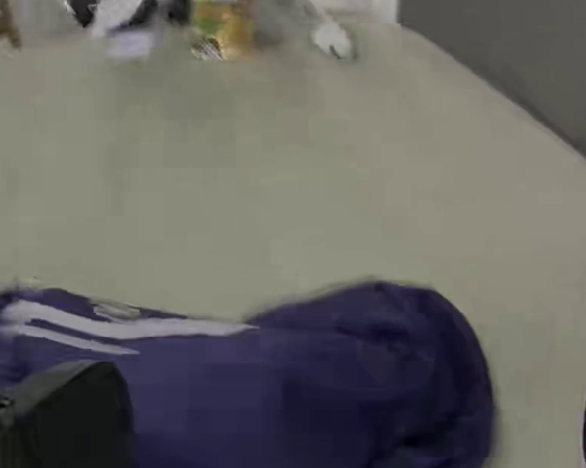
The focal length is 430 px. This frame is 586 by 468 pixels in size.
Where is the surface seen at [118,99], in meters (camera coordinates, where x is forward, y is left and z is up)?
(0.577, 0.260, 0.186)

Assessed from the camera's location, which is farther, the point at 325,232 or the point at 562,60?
the point at 562,60

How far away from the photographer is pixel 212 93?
597 mm

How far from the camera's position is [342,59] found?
717mm

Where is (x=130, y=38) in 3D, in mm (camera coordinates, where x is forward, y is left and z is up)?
(781, 346, 385)

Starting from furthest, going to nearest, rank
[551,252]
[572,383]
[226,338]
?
[551,252] → [572,383] → [226,338]

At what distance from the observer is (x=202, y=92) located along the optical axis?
600 mm

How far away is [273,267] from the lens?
36.2 cm

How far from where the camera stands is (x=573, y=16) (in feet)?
1.476

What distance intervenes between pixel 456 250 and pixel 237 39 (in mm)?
555

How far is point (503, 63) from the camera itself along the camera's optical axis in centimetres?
62.0

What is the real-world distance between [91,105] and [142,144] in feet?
0.511

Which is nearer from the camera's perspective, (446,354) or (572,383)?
(446,354)

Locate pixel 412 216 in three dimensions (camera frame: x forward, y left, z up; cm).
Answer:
(41.0, -11.7, 1.6)

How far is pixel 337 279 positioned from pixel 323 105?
0.312 meters

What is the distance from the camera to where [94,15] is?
101.1 cm

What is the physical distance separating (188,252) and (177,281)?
33 mm

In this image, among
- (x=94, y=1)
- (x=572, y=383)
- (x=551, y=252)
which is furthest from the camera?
(x=94, y=1)

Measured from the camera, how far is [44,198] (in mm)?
413

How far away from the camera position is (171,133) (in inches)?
20.09

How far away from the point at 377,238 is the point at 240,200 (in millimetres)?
138

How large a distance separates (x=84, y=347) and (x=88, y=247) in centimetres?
16.9

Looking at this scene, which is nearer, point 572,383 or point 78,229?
point 572,383
